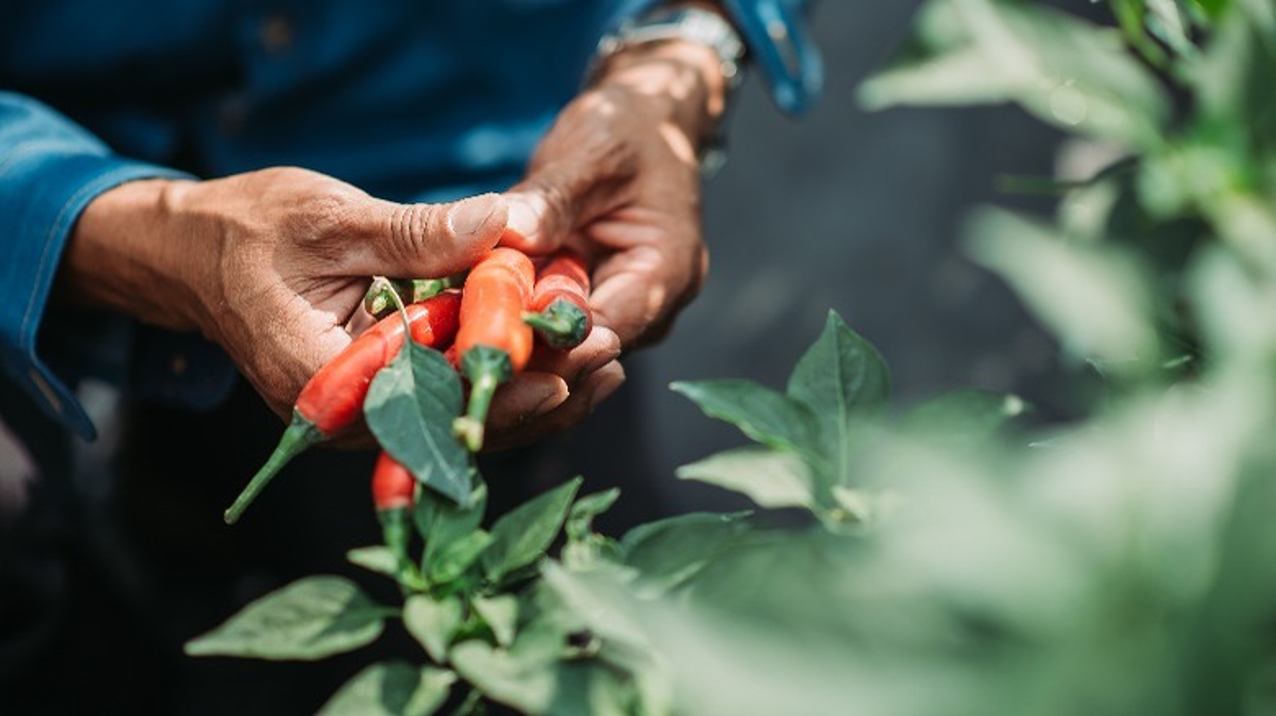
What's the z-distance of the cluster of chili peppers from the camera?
56.3 centimeters
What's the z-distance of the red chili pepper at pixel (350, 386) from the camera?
52.7 centimeters
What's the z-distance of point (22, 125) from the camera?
67.7 centimeters
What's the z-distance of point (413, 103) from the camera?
77.8 centimeters
